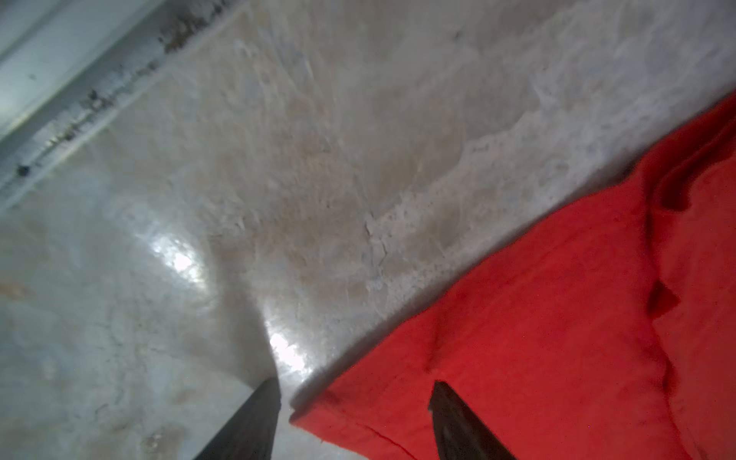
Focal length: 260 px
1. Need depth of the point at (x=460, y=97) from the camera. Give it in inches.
approximately 2.8 inches
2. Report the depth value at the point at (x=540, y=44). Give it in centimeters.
approximately 7.0 centimeters
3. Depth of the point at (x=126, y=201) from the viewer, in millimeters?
approximately 61 millimeters
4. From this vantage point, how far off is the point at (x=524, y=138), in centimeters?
approximately 8.0 centimeters
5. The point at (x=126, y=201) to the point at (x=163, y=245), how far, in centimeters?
approximately 1.2 centimeters
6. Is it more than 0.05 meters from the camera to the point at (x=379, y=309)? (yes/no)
yes
